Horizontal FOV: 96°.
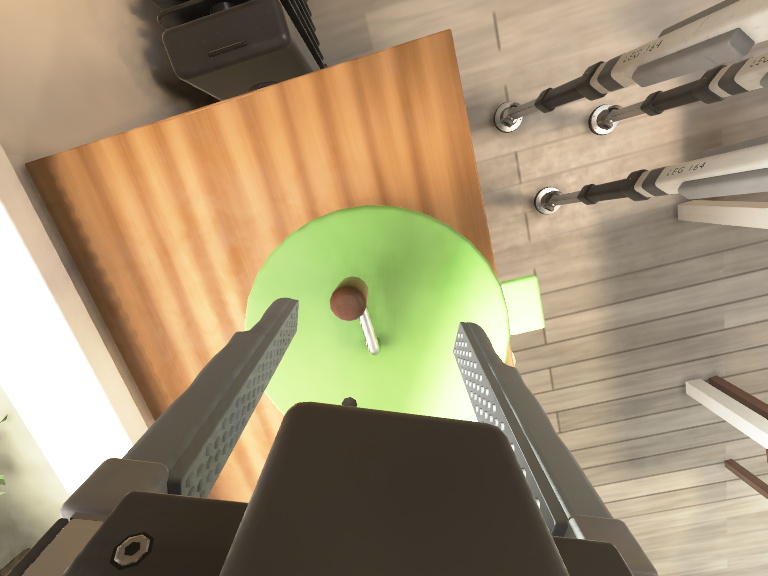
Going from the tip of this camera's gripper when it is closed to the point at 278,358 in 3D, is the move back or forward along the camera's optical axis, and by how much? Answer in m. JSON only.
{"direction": "back", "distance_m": 0.030}

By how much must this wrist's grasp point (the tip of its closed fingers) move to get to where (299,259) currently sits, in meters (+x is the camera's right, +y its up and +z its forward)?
(-0.069, 0.043, 0.128)

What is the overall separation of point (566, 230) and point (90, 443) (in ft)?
4.704

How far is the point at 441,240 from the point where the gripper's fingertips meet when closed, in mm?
143

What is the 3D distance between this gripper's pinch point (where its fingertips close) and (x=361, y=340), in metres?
0.150

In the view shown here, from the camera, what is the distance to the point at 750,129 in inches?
47.30

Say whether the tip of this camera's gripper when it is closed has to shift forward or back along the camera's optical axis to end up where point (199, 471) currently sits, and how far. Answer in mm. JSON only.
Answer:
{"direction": "back", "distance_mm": 92}

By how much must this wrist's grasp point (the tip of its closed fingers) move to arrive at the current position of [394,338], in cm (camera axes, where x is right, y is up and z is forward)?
(1.2, -2.7, 14.5)

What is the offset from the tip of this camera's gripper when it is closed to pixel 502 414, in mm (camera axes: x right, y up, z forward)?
(39, -20, -63)

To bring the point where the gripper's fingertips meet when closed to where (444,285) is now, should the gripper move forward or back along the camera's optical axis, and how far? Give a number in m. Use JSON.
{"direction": "forward", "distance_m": 0.131}

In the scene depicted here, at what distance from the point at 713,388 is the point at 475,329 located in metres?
1.807

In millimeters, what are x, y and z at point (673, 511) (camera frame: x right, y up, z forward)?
(1373, -1060, 1646)

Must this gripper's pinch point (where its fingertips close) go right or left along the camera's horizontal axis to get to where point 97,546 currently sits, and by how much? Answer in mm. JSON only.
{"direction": "left", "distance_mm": 36}

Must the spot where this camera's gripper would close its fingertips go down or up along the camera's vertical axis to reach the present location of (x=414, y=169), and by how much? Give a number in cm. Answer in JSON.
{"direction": "up", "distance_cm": 15.9}

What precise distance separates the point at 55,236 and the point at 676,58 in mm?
895

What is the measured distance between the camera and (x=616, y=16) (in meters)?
1.123

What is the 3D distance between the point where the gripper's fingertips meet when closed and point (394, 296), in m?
0.136

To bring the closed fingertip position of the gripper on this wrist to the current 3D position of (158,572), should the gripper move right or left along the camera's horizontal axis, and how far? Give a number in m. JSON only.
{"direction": "left", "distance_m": 0.026}

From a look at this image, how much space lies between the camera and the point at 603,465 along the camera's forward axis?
1.586 meters

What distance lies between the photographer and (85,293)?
1.511 ft
